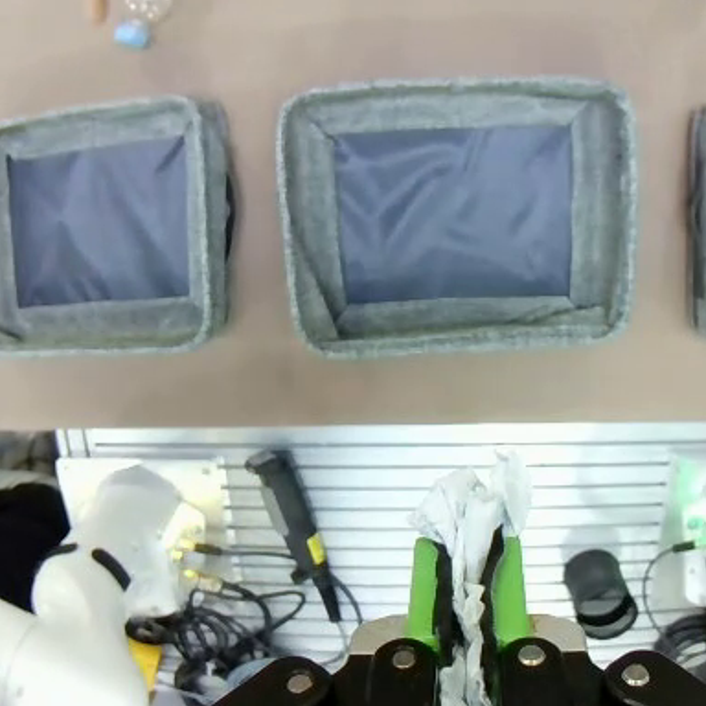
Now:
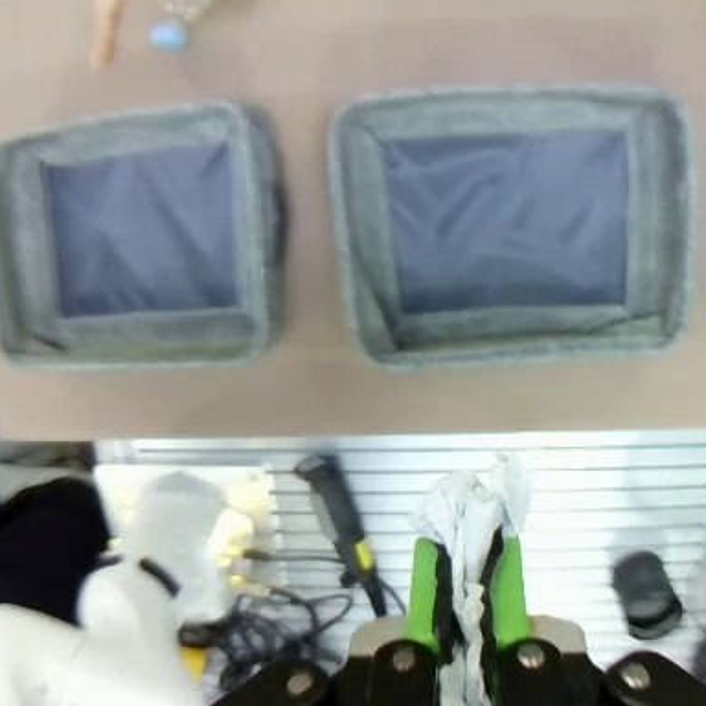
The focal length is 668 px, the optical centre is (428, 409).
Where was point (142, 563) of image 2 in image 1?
[94, 553]
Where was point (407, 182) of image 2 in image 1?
[354, 175]
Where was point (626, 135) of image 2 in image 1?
[571, 128]
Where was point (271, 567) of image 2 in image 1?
[223, 562]
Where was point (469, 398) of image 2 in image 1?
[415, 389]
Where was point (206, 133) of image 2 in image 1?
[164, 128]
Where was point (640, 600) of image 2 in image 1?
[593, 599]
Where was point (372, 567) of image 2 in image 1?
[323, 563]
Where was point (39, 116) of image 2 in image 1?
[5, 110]
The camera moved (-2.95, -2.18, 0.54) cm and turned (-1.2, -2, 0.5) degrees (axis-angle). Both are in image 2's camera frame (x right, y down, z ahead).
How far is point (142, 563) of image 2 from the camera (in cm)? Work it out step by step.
Same point in image 1: (94, 553)
Lens distortion: too large to triangulate
Depth by eye ~ 67.4 cm
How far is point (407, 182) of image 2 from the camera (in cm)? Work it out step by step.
Same point in image 1: (354, 175)
Lens distortion: too large to triangulate
Depth by eye ~ 56.4 cm
